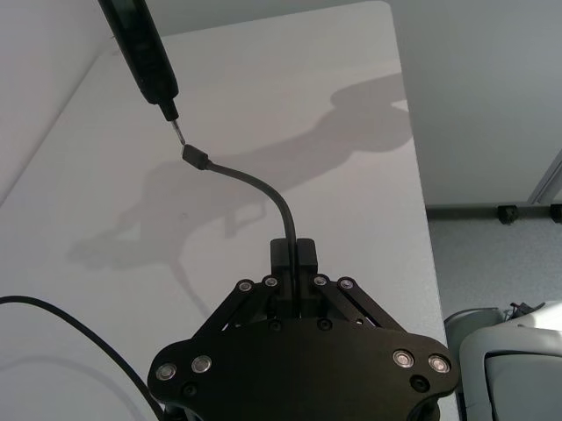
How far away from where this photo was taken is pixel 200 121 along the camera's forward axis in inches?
18.75

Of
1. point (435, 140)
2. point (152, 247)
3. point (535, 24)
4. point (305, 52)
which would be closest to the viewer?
point (152, 247)

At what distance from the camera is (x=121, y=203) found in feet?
1.34

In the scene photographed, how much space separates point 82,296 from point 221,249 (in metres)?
0.15

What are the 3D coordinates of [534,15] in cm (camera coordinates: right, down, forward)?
(53.5, -41.5, 72.3)

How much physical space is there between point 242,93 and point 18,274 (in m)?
0.36

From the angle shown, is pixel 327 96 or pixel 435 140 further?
pixel 435 140

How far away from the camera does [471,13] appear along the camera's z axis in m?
0.73

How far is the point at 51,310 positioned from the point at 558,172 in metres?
1.29

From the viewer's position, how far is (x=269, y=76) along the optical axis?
0.51 m

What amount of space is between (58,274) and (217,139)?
0.772 ft

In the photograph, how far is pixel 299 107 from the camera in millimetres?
451

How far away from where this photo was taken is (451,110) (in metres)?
0.92

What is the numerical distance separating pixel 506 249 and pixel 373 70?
1.04m

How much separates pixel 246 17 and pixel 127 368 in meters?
0.65

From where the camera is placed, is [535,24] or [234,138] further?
[535,24]

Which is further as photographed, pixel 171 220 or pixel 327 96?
pixel 327 96

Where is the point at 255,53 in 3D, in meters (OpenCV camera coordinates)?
(-0.041, -0.259, 0.564)

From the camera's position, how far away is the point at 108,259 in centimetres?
36.0

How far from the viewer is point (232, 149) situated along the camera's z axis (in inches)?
16.74

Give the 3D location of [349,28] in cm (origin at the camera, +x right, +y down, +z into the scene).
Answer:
(11.2, -30.0, 56.0)

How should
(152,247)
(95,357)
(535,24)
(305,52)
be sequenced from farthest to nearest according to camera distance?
1. (535,24)
2. (305,52)
3. (152,247)
4. (95,357)

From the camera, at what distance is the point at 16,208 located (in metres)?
0.46
